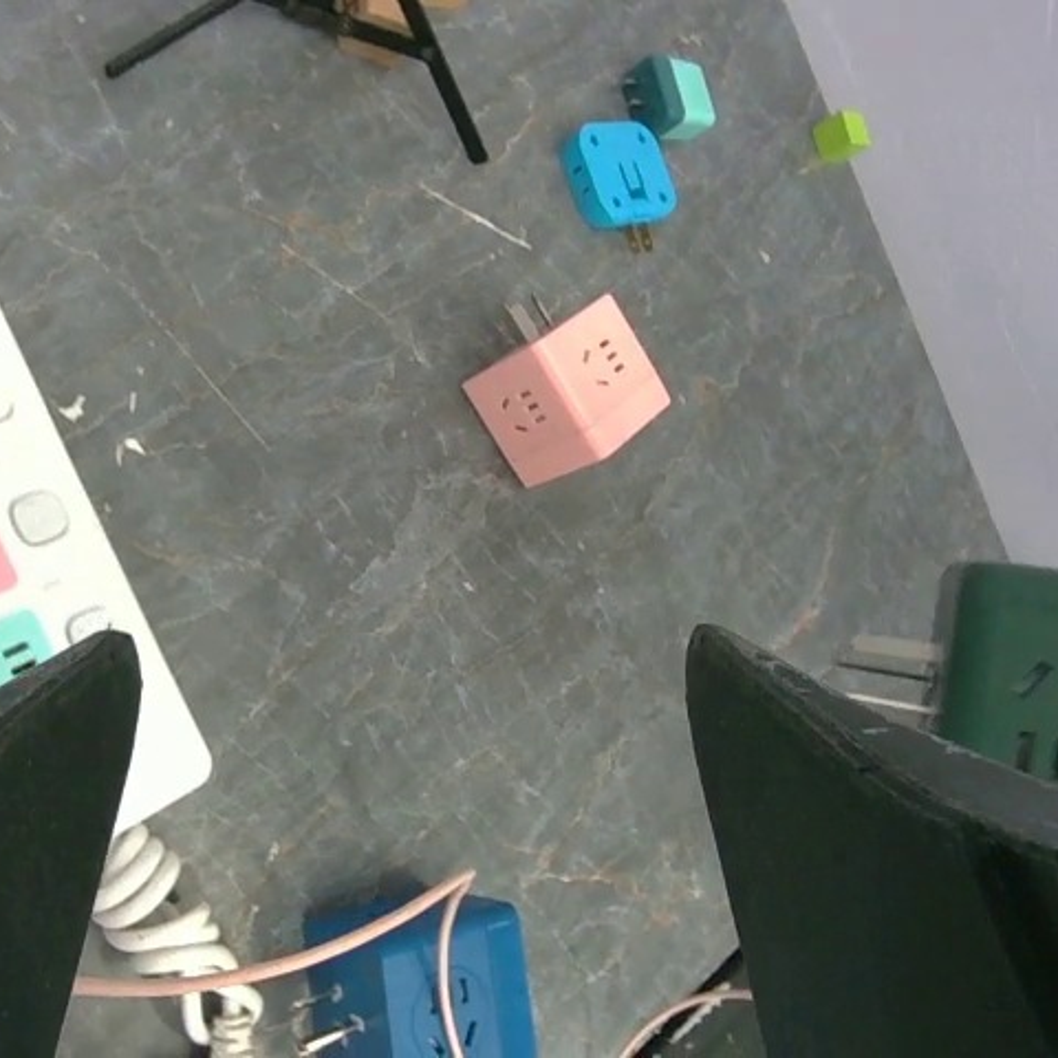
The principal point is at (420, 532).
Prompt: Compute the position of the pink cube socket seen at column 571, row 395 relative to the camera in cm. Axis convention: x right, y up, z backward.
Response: (6.4, 5.8, -40.8)

